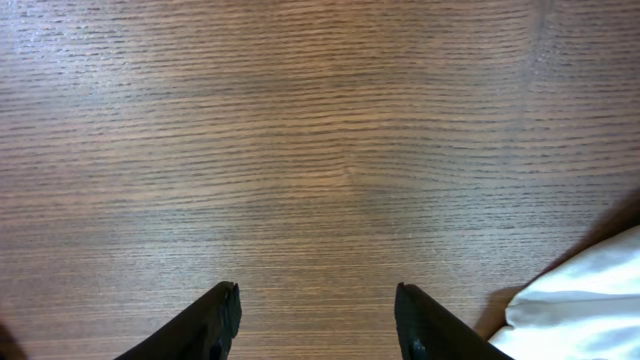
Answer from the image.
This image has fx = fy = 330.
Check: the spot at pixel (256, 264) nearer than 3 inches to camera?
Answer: no
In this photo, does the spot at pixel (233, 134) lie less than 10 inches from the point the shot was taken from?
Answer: yes
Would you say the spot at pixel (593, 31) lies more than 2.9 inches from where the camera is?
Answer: yes
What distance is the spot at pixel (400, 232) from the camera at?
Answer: The spot at pixel (400, 232) has a depth from the camera of 6.5 inches.
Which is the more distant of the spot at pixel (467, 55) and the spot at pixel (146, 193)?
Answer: Between the spot at pixel (467, 55) and the spot at pixel (146, 193), the one lying at greater depth is the spot at pixel (146, 193).
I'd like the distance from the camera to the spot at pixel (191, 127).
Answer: The distance between the lens and the spot at pixel (191, 127) is 5.6 inches.
